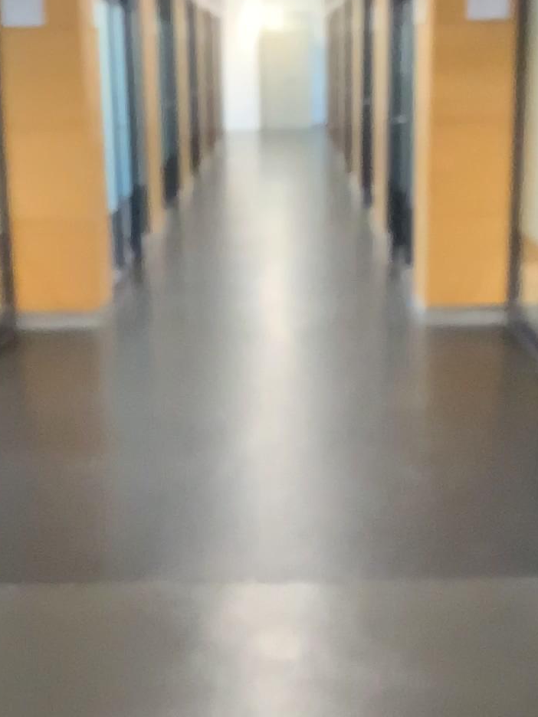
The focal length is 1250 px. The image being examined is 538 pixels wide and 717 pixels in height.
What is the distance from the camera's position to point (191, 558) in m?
3.64

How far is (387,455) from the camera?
178 inches

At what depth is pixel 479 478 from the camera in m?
4.27

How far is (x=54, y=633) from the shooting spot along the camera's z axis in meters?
3.16

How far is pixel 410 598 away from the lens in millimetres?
3347
